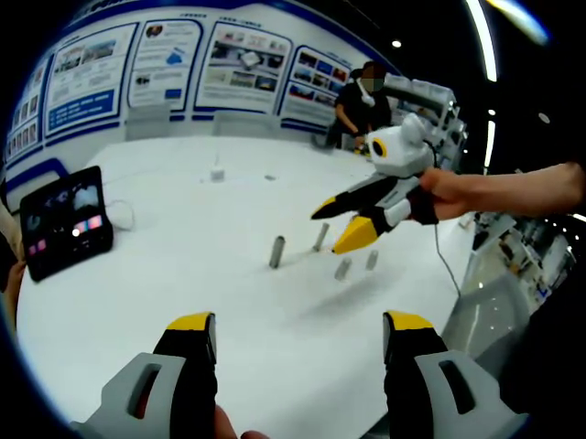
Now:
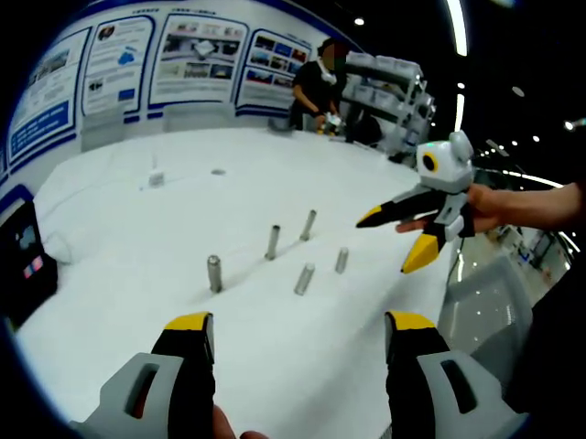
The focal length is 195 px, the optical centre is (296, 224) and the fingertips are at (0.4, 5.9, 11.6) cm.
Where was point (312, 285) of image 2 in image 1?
[348, 274]
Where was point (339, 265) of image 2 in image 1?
[369, 264]
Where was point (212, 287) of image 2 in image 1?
[271, 263]
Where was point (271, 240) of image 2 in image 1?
[320, 234]
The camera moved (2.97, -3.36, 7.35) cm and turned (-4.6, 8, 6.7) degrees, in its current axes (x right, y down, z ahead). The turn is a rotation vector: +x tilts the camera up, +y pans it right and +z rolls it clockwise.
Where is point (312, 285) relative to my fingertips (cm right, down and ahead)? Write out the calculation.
In image 1: (348, 274)
Lens distortion: small
Without the rotation = (348, 274) rotated by (4.6, -8, -6.7) degrees = (323, 252)
Disparity in y = 252 − 285 = -33 px
Pixels from centre = 252 − 224 = 28 px
Depth = (focal length × move down − pixels from centre × move ahead) / disparity = (195 × (-3.36) − 28 × 7.35) / (-33) = (-655.2 − 205.8) / (-33) = -861 / (-33) = 26.1 cm
Right of the camera ≈ 2.3 cm
Down from the camera ≈ 8.5 cm
From the fingertips = (right, down, depth) − fingertips = (2.3, 8.5, 26.1) − (0.4, 5.9, 11.6) = (1.9, 2.6, 14.5) cm
If I closed now, would that point be between the fingertips? no
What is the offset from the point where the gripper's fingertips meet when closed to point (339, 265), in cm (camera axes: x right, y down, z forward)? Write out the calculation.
In image 1: (369, 264)
Lens distortion: small
Without the rotation = (369, 264) rotated by (4.6, -8, -6.7) degrees = (342, 240)
Disparity in y = 240 − 265 = -25 px
Pixels from centre = 240 − 224 = 16 px
Depth = (focal length × move down − pixels from centre × move ahead) / disparity = (195 × (-3.36) − 16 × 7.35) / (-25) = (-655.2 − 117.6) / (-25) = -772.8 / (-25) = 30.9 cm
Right of the camera ≈ 7.0 cm
Down from the camera ≈ 6.8 cm
From the fingertips = (right, down, depth) − fingertips = (7.0, 6.8, 30.9) − (0.4, 5.9, 11.6) = (6.6, 0.9, 19.3) cm
If I closed now, would that point be between the fingertips? no
